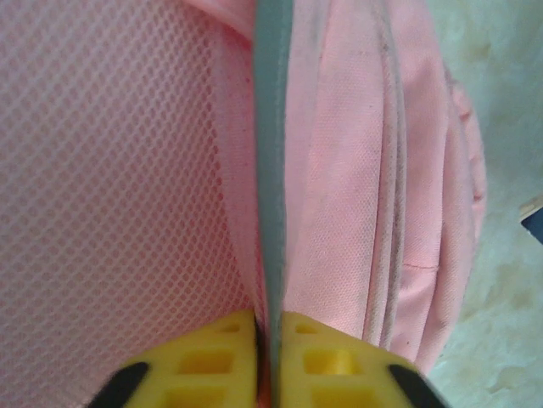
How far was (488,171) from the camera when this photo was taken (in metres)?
0.24

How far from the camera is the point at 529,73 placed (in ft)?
0.76

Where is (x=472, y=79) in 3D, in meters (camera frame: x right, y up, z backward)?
(0.134, 0.083, -0.215)

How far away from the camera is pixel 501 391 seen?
307 mm

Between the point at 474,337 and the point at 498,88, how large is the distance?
7.71 inches

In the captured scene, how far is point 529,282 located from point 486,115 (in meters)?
0.16

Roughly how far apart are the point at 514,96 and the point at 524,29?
4.2 centimetres

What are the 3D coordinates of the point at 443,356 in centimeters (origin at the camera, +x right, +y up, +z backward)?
(14.3, -12.1, -26.7)

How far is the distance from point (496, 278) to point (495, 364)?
0.286ft

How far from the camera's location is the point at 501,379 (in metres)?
0.30

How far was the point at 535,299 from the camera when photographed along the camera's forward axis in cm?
29.3

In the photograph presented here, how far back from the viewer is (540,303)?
0.976 ft

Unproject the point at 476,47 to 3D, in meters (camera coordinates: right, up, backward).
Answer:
(0.134, 0.102, -0.210)

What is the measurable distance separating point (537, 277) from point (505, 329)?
0.174ft

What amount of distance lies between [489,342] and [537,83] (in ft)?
0.69

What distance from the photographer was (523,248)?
27.1 centimetres

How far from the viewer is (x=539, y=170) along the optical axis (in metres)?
0.26

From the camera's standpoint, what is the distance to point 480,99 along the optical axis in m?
0.22
